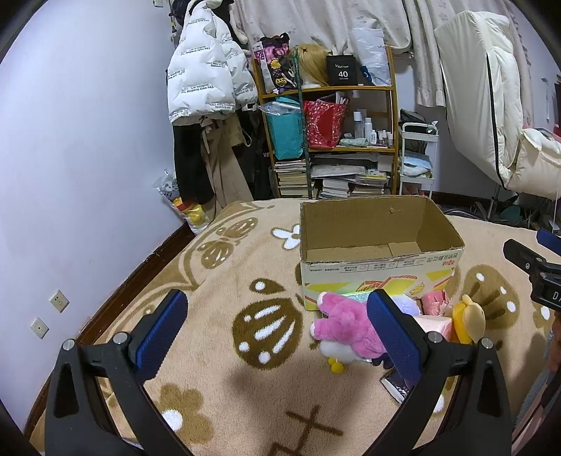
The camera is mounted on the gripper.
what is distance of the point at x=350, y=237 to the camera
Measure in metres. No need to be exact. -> 0.40 metres
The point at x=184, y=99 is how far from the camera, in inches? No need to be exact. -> 27 inches
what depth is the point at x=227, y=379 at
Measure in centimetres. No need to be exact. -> 24 centimetres
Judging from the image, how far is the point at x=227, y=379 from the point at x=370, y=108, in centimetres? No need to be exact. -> 138 centimetres
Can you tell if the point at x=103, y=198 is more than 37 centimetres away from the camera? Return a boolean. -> true
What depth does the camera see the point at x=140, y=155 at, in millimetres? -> 971 millimetres
